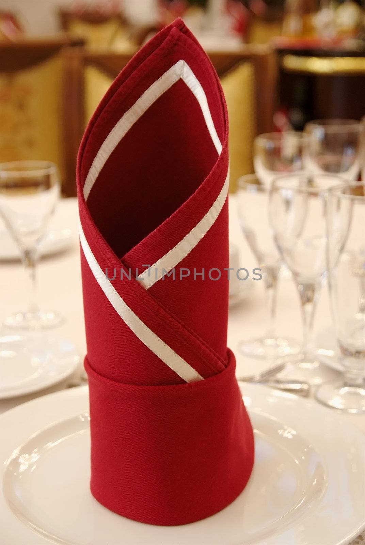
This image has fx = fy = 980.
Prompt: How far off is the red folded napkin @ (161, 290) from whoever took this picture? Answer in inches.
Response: 19.0 in

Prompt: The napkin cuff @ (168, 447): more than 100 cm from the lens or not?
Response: no

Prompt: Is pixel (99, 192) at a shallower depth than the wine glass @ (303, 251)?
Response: yes

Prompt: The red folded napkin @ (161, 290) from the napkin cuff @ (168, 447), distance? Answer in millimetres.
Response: 82 mm

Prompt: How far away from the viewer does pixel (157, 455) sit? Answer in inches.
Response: 19.8 in

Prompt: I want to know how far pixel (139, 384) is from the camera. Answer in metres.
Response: 0.495 m

